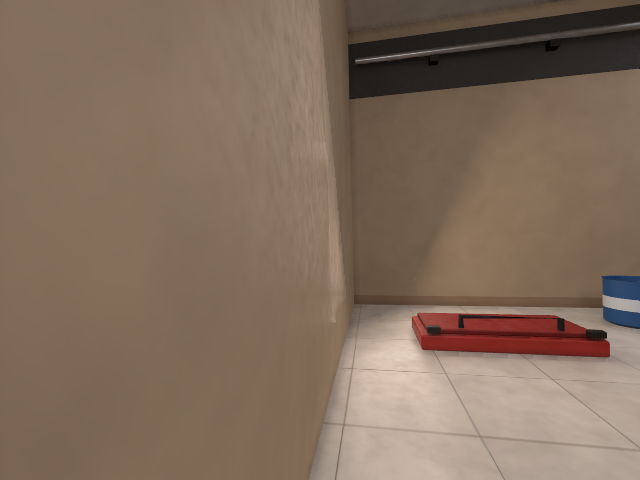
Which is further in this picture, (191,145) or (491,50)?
(491,50)

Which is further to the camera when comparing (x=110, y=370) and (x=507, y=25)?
(x=507, y=25)

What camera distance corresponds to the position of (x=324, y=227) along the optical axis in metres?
1.30

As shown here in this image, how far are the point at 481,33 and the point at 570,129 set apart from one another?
4.285 feet

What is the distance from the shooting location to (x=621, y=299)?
2.23 metres

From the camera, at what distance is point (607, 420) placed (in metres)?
1.14

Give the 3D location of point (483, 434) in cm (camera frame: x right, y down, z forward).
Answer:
(60.0, 71.3, 107.2)

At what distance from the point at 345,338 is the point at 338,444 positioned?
3.617ft

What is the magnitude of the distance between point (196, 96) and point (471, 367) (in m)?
1.83

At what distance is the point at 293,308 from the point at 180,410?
0.46 meters

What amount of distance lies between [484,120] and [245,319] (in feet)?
11.06

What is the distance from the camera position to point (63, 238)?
198 millimetres

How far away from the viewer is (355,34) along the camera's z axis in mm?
3203

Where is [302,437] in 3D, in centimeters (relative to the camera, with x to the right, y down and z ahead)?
(-4.9, 55.8, 82.6)

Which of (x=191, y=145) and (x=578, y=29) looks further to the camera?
(x=578, y=29)

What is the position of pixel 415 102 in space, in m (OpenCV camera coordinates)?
(1.013, -1.458, 3.100)

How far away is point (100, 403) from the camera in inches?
8.72

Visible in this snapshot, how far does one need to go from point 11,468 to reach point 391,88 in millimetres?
3577

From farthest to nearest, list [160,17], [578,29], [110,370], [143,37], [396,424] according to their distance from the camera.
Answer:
[578,29] > [396,424] > [160,17] > [143,37] > [110,370]

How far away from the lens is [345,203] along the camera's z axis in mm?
2413

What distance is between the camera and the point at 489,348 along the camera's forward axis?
1.80 m

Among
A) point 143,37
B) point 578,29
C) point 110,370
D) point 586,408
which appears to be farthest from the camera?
point 578,29

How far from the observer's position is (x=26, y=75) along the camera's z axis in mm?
178
